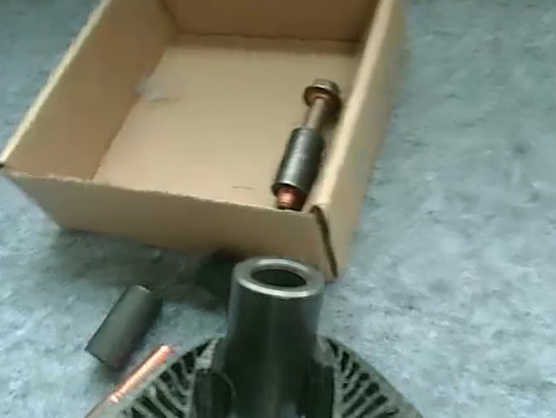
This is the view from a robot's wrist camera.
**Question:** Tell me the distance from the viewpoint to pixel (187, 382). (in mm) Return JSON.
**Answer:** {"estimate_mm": 101}

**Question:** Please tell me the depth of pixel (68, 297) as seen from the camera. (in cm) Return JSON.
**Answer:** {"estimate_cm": 26.3}

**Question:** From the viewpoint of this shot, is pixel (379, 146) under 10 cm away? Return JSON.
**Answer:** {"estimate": false}

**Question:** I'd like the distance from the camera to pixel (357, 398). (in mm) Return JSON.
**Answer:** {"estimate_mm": 96}

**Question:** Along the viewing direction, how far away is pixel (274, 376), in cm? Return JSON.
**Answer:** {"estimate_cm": 10.2}

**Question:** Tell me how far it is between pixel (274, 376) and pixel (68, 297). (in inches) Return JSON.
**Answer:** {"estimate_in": 7.4}

